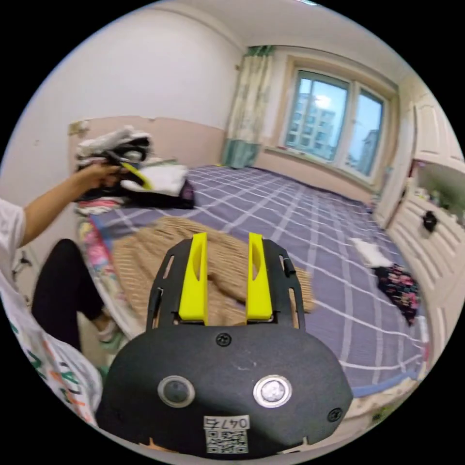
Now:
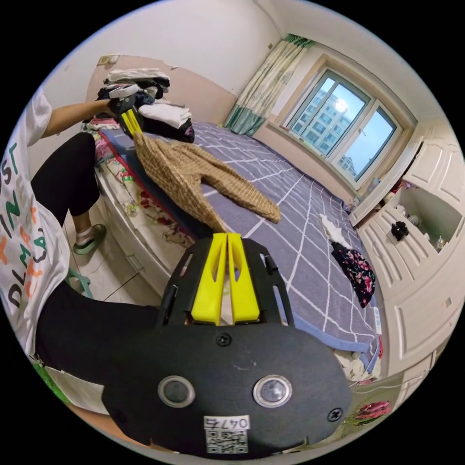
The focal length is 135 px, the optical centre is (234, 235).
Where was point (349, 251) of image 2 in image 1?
[391, 271]
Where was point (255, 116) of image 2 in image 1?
[250, 145]
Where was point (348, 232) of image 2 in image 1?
[379, 239]
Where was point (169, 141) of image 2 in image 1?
[167, 216]
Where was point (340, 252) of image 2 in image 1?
[384, 281]
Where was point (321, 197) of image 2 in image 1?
[342, 208]
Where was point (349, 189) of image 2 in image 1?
[364, 187]
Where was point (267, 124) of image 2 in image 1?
[264, 149]
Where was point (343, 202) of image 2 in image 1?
[363, 203]
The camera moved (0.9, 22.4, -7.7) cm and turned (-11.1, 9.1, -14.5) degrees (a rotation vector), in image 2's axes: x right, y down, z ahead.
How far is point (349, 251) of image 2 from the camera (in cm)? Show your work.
In image 1: (391, 271)
Lens distortion: too large to triangulate
Estimated depth ≈ 70.7 cm
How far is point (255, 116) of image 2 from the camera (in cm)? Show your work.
In image 1: (250, 145)
Lens distortion: too large to triangulate
Estimated depth ≈ 167.6 cm
